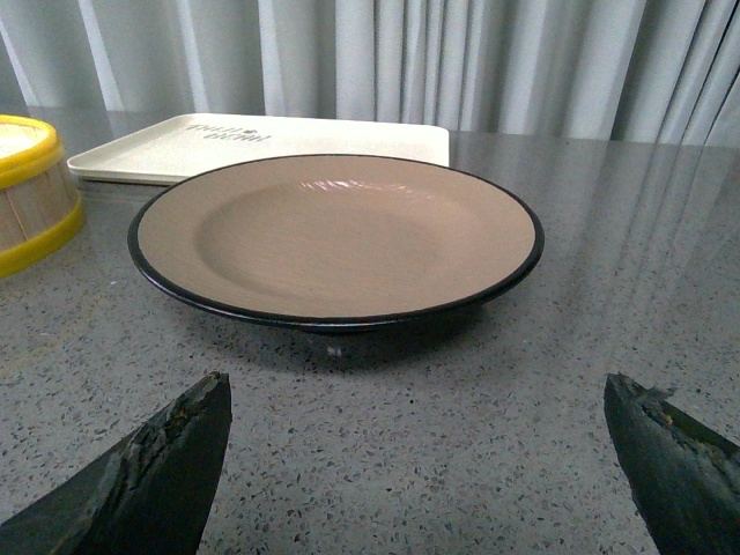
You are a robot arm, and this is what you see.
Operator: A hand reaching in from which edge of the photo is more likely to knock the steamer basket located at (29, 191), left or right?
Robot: Left.
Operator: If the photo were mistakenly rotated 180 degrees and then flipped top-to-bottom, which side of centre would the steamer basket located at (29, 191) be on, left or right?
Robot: Right.
